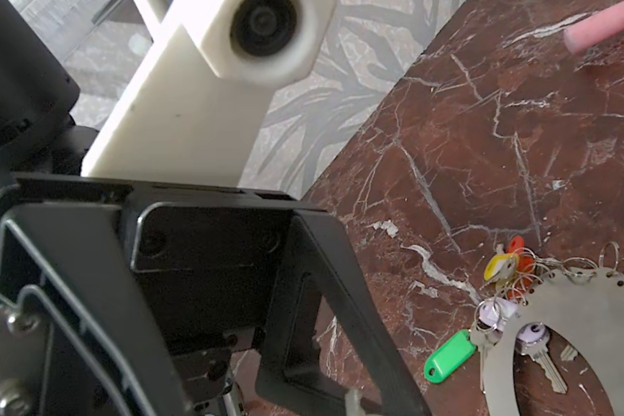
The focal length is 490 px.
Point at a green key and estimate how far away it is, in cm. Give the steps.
Pixel: (446, 358)
Edge pixels: (427, 376), (470, 338)
Size in pixels = √((470 - 427)² + (376 - 338)²) = 57 px
Real size ≈ 4.5 cm
Depth = focal length × real size / size in pixels = 490 × 4.5 / 57 = 38.7 cm
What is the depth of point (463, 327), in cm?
38.6
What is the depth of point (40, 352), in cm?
11.8
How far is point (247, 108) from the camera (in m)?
0.153
